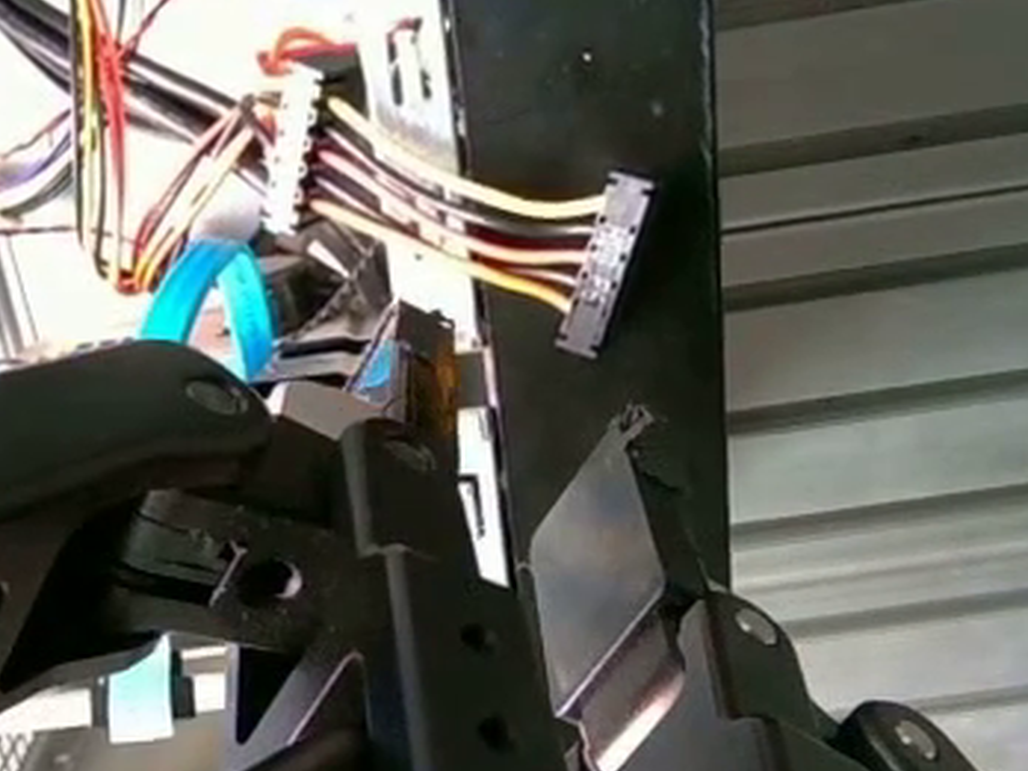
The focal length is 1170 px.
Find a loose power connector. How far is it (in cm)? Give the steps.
Position in the image: (598, 261)
Edge pixels: (577, 351), (635, 174)
Span in pixels = √((635 − 577)² + (351 − 174)²) = 186 px
Actual span ≈ 2.5 cm
Depth = focal length × actual span / span in pixels = 1170 × 2.5 / 186 = 15.7 cm
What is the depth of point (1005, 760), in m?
0.432
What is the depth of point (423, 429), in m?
0.133
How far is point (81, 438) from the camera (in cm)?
9.6
